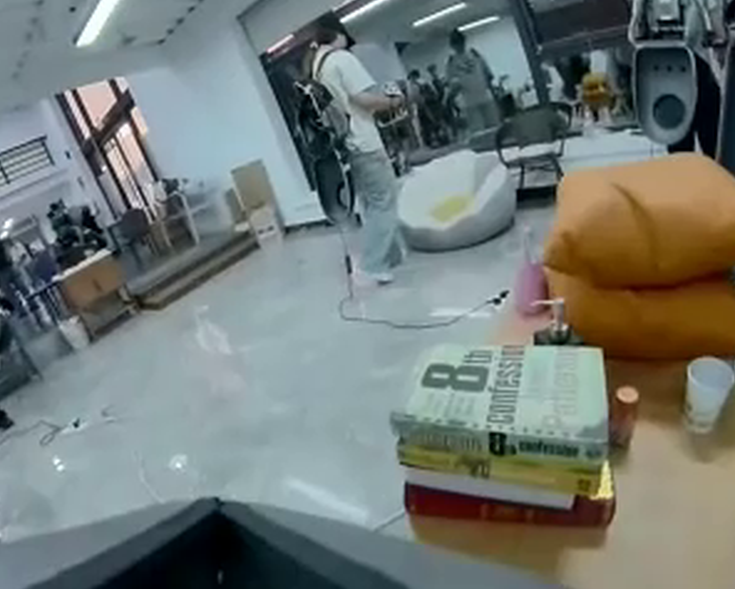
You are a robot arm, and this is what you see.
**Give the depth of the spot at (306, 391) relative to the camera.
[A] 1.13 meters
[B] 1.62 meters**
[B]

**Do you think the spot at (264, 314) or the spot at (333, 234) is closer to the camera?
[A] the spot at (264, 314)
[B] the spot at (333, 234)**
[A]

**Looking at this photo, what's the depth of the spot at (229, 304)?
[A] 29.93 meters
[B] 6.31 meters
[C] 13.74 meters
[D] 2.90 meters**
[D]

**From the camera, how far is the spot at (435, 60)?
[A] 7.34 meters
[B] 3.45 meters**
[B]

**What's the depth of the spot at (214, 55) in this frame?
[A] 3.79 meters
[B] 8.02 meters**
[A]

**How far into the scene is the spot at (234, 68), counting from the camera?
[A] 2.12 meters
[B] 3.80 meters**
[B]

